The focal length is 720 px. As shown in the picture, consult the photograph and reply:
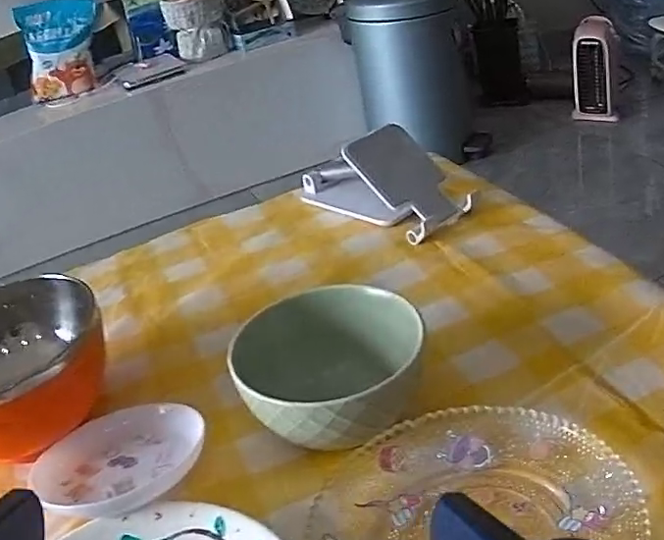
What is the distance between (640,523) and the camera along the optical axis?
0.276 meters

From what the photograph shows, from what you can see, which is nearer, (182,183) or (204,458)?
(204,458)

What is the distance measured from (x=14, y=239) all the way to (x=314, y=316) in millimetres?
1304

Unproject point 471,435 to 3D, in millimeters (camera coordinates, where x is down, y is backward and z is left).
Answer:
(78, -342, -68)

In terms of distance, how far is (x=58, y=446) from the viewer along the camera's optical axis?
0.371m

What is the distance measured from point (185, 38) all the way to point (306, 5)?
1.033 ft

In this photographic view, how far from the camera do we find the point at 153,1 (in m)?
1.636

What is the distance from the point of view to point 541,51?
6.654 ft

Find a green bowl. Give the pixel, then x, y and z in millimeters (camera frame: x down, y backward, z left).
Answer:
(328,368), at (52, -391, 2)

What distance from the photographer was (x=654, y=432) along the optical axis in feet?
1.075

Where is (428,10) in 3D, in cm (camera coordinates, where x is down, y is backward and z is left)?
(-53.8, -146.0, -20.8)

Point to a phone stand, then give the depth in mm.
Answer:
[389, 182], 542 mm

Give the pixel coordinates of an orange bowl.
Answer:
(4,380)

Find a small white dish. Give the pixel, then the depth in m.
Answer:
(120,459), 0.370 m

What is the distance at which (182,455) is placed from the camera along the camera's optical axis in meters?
0.356

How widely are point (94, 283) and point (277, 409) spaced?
29.5cm

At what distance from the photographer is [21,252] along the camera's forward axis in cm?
152.3

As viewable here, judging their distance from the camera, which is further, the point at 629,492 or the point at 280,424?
the point at 280,424

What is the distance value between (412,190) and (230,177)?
1167mm

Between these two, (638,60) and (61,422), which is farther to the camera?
(638,60)

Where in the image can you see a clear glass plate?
(483, 491)

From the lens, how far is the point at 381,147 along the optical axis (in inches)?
21.93
